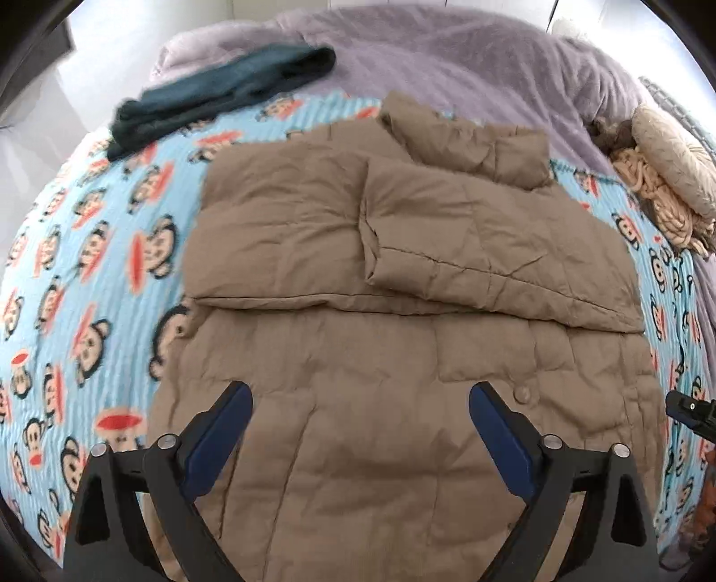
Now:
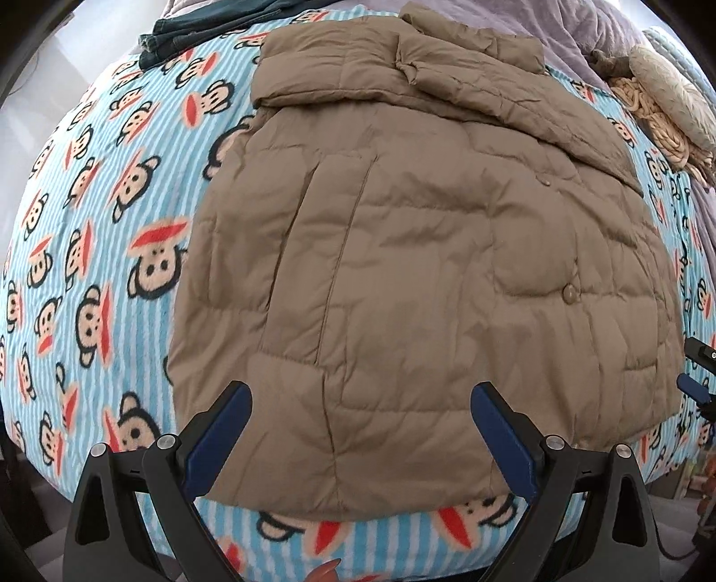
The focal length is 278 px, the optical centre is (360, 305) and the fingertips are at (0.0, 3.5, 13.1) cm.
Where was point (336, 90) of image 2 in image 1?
[270, 299]
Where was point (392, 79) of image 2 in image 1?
[345, 267]
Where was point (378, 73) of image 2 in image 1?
[327, 260]
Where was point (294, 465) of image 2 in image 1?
out of view
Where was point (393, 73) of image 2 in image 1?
[349, 252]
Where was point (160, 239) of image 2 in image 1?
[121, 427]
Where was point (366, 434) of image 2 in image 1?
out of view
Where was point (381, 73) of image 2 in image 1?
[331, 260]
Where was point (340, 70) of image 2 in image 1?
[277, 260]
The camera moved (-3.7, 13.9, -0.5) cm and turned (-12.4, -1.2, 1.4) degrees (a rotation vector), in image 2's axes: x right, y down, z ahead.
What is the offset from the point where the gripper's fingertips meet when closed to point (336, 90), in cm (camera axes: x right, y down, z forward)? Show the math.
Match in image 1: (270, 299)
Lens distortion: too large to triangulate
Depth ≈ 18.1 cm
Right of the camera ≈ -2.1 cm
Down from the camera ≈ -18.1 cm
From the fingertips = (right, down, depth) - fingertips = (-2.1, -18.1, 18.1) - (0.0, 3.5, 13.1) = (-2.1, -21.6, 5.0) cm
Between the fingers? no
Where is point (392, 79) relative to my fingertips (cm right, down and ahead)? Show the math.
Match in image 1: (345, 267)
Lens distortion: too large to triangulate
Depth ≈ 18.5 cm
Right of the camera ≈ 2.9 cm
Down from the camera ≈ -20.2 cm
From the fingertips = (right, down, depth) - fingertips = (2.9, -20.2, 18.5) - (0.0, 3.5, 13.1) = (2.9, -23.7, 5.4) cm
Between the fingers? no
